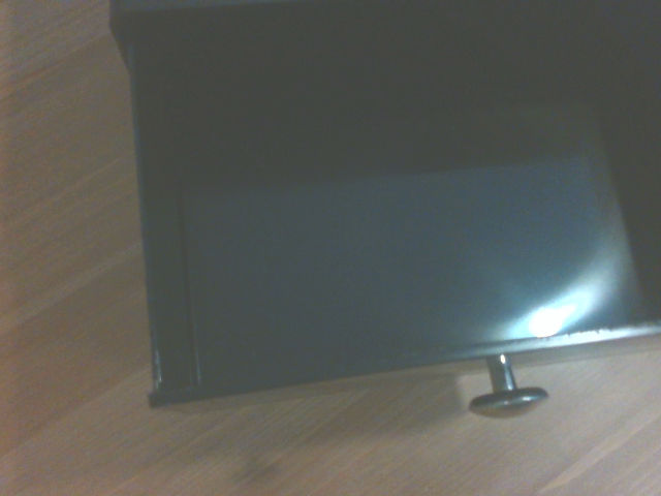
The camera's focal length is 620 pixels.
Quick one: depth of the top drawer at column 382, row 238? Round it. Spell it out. Eleven inches
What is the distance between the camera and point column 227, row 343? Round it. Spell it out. Eleven inches
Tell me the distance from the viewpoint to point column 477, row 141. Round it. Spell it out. Eleven inches
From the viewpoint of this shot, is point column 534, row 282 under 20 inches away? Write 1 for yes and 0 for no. 1
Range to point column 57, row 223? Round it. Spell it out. Eleven inches
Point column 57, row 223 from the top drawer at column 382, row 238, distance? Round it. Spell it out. Six inches
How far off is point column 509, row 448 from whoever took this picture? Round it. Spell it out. Eleven inches
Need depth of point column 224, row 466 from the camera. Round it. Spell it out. Ten inches
